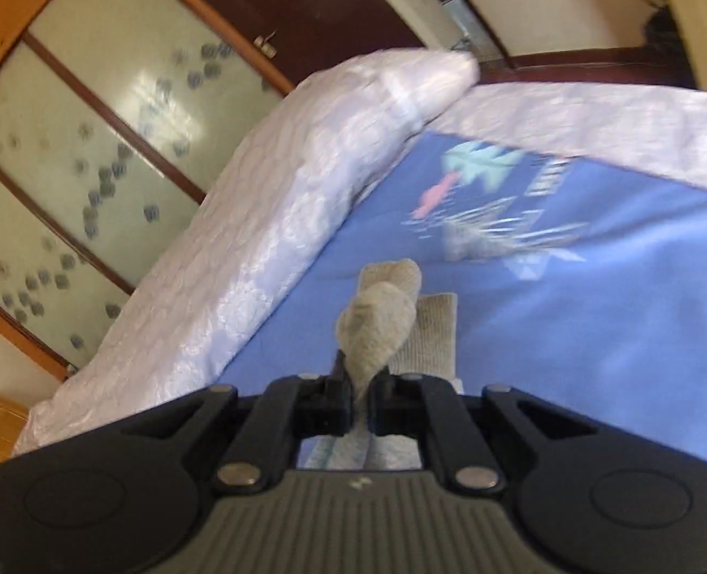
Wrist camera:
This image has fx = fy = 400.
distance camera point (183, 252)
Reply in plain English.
It's about 1154 millimeters away.

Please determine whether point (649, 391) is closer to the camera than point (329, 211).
yes

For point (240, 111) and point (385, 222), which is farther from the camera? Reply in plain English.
Point (240, 111) sits farther back.

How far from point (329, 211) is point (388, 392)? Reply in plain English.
They're about 641 millimeters apart.

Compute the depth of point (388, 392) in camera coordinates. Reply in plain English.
I'd say 99 millimeters.

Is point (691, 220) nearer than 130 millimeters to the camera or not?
no

